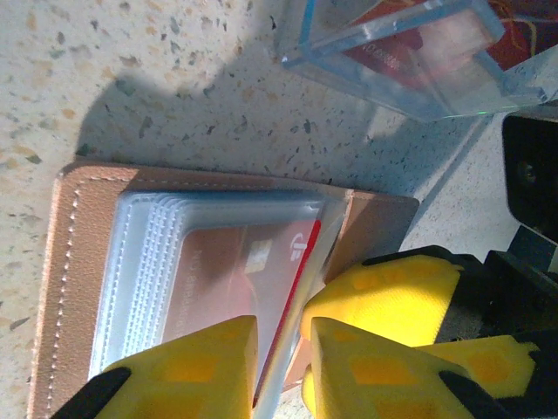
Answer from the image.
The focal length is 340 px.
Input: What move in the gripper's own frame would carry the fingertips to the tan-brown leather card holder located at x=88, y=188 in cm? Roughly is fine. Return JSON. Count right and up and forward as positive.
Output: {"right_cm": -4, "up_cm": 5, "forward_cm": -1}
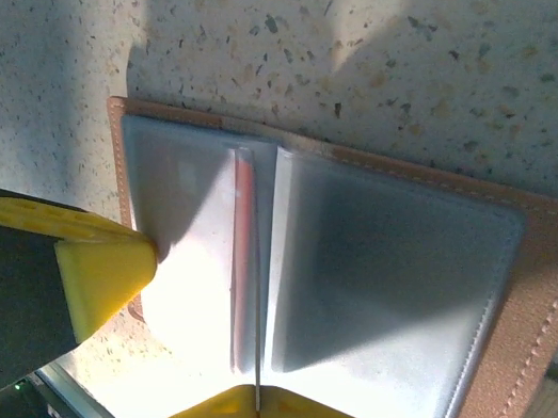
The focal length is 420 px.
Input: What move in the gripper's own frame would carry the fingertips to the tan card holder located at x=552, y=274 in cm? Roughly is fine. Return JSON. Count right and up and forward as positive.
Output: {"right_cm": 6, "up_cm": 3, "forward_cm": 1}
